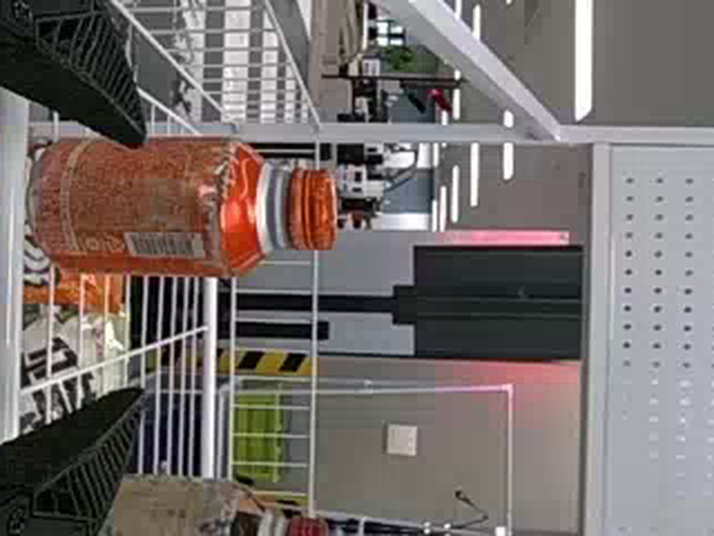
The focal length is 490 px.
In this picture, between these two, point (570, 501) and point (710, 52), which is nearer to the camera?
point (570, 501)

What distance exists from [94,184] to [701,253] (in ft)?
1.538

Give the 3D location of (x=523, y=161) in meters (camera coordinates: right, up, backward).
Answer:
(1.814, 1.164, -5.356)

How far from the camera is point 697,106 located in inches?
101.13

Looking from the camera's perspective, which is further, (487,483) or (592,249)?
(487,483)

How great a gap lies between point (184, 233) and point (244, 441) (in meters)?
1.754

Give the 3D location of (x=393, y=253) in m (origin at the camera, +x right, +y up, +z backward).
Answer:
(0.156, 0.063, -2.095)

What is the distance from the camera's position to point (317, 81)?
20.227ft

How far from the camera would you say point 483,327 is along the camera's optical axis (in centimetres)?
141.6

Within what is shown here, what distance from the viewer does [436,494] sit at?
2.057 meters

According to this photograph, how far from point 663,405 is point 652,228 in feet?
0.505

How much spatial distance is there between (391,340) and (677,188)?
65.36 inches

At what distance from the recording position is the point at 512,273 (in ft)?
4.607

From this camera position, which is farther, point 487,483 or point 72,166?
point 487,483

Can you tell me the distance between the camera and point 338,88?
746.5 cm

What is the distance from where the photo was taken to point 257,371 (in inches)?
81.34

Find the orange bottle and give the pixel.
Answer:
(150, 206)

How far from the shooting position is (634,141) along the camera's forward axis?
0.427 metres
